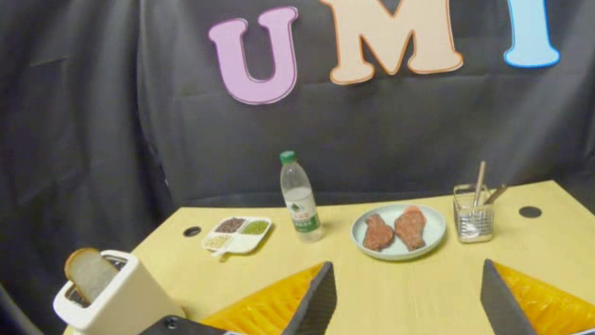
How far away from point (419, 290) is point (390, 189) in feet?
1.634

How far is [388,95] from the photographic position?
2.720 feet

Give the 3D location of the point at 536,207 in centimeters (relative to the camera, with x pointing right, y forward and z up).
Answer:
(58.9, 60.8, -13.2)

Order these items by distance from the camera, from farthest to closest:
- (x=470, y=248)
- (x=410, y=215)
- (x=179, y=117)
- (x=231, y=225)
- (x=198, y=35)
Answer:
1. (x=179, y=117)
2. (x=198, y=35)
3. (x=231, y=225)
4. (x=410, y=215)
5. (x=470, y=248)

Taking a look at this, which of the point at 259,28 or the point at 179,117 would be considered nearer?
the point at 259,28

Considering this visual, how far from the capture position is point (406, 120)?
2.763 ft

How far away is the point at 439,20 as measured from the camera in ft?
2.272

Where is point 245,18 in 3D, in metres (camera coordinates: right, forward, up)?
(-0.204, 0.866, 0.510)

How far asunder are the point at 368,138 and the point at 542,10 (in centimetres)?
69.1

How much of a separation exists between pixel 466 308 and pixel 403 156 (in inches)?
22.69

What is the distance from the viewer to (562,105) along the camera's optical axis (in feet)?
2.032

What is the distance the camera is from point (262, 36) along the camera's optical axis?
87.2cm

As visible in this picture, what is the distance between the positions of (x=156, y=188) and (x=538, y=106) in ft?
4.384

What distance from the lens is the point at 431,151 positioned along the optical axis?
85.6cm

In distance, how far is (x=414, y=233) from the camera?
63.2cm

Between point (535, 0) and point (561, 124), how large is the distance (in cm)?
44.1

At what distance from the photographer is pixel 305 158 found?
3.247ft

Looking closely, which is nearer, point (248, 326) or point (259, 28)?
point (248, 326)

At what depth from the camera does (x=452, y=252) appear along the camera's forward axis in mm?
562

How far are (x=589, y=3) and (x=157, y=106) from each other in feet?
4.811

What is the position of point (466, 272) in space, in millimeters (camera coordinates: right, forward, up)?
(299, 492, -236)

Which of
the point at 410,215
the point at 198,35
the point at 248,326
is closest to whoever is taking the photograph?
the point at 248,326

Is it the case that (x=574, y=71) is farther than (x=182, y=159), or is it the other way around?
(x=182, y=159)
